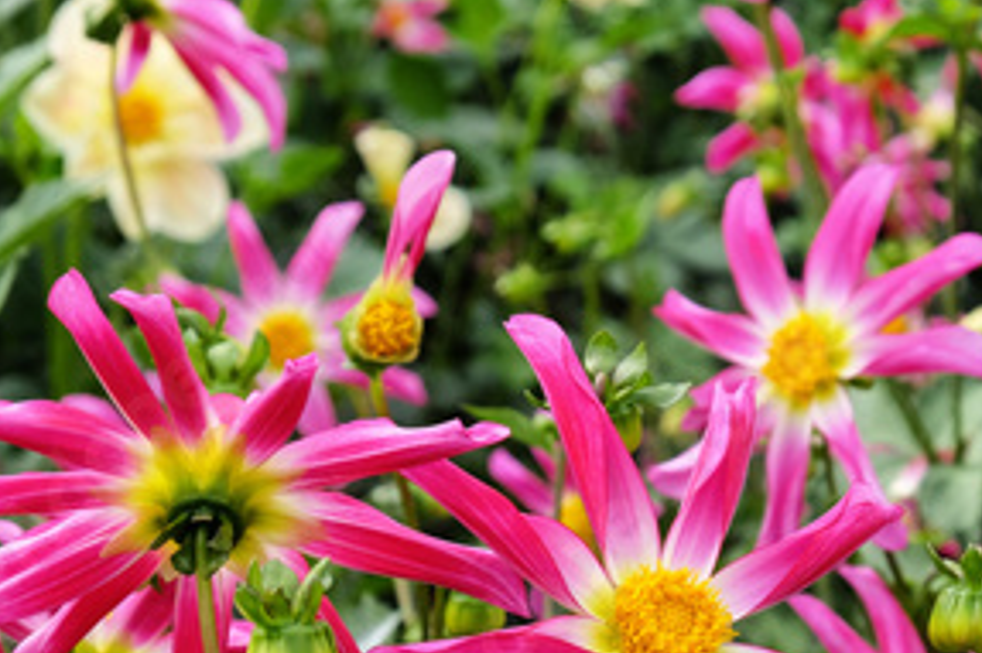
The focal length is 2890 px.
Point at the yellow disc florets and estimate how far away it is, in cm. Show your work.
Pixel: (668, 620)
Endpoints: (614, 600), (727, 641)
Size in pixels = √((727 − 614)² + (641 − 600)²) = 120 px
Actual size ≈ 2.1 cm
Depth = focal length × actual size / size in pixels = 2890 × 2.1 / 120 = 50.6 cm
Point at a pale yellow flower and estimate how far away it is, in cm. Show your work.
Pixel: (148, 131)
Endpoints: (49, 49), (224, 206)
Size in pixels = √((224 − 49)² + (206 − 49)²) = 235 px
Actual size ≈ 7.3 cm
Depth = focal length × actual size / size in pixels = 2890 × 7.3 / 235 = 89.8 cm
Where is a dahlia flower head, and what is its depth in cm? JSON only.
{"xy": [655, 637], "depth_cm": 49.5}
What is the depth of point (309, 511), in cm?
46.9
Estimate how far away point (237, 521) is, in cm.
46.9
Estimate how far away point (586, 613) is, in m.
0.498
